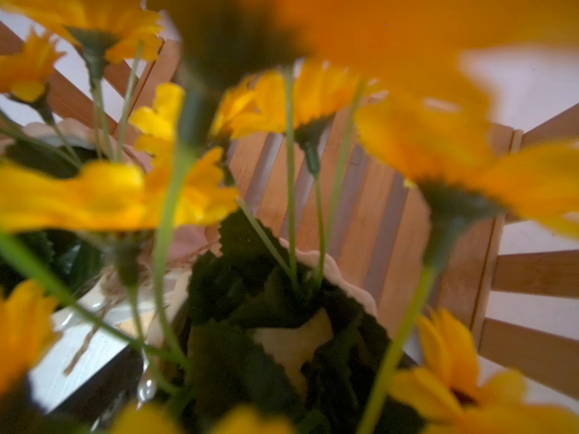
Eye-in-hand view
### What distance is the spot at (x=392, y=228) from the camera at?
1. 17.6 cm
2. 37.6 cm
1. 17.6 cm

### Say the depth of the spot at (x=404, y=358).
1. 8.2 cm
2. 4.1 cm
1. 8.2 cm

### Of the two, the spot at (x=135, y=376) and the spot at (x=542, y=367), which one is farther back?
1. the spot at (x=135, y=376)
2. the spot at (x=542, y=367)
2. the spot at (x=542, y=367)

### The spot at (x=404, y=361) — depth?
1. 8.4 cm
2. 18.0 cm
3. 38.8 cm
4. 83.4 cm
1. 8.4 cm

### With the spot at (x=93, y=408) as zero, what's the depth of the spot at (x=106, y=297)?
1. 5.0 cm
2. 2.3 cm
2. 2.3 cm

